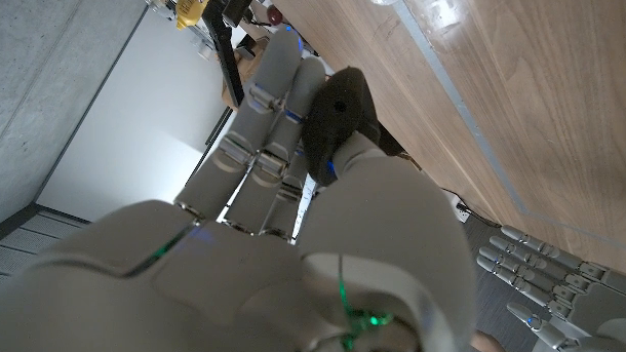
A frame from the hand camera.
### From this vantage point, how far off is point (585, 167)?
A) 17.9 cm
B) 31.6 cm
B

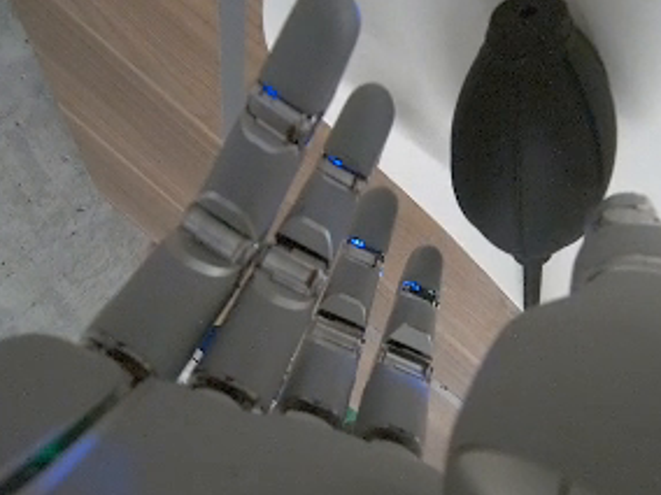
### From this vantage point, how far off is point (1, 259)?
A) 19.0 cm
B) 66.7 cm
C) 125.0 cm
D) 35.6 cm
B

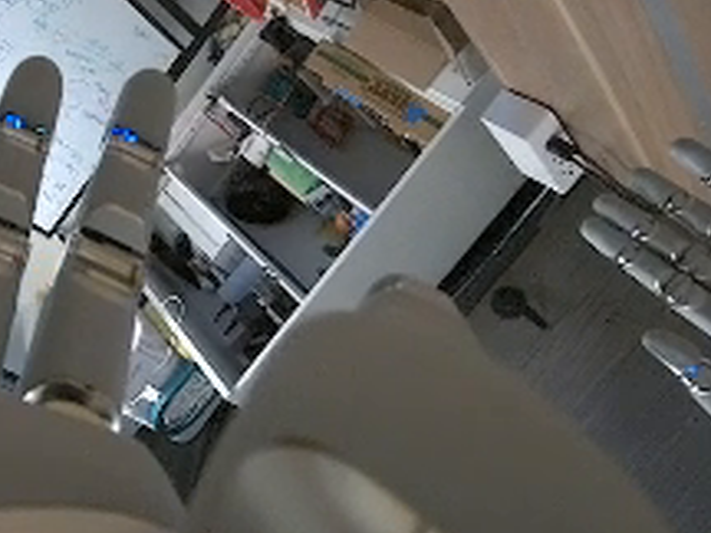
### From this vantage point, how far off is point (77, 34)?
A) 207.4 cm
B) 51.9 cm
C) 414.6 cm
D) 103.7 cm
A

